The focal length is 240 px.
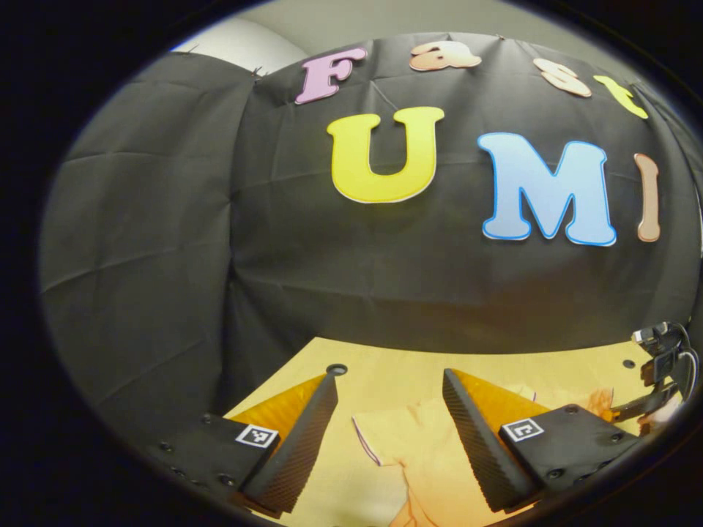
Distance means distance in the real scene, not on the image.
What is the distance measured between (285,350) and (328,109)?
1.123 meters

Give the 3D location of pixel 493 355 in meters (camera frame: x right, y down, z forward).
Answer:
(0.413, 0.314, 0.551)

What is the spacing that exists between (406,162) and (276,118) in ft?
2.540

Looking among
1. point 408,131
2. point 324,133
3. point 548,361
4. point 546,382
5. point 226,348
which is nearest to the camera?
point 546,382

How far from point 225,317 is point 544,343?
119.9 cm

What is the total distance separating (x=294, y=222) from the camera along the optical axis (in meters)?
0.759

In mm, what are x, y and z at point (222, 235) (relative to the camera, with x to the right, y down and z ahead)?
(-575, -141, 918)

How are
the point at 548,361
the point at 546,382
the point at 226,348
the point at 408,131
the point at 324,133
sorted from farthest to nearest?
the point at 226,348
the point at 324,133
the point at 408,131
the point at 548,361
the point at 546,382

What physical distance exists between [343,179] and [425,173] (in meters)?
0.254

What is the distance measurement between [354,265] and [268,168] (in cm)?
59.2

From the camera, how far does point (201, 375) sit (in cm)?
70.5

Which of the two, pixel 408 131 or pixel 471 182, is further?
pixel 408 131

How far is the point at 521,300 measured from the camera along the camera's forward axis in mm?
499

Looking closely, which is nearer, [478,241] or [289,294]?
[478,241]

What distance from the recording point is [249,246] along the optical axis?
863mm

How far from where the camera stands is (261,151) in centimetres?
89.6

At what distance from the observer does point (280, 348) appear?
2.817 feet

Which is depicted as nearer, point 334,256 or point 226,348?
point 334,256

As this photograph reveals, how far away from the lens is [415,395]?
0.444m

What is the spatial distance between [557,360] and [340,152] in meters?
1.023

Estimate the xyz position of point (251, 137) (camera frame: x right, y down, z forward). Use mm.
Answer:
(-533, -712, 951)

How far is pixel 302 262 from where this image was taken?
2.469 ft

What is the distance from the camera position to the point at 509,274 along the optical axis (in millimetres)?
505
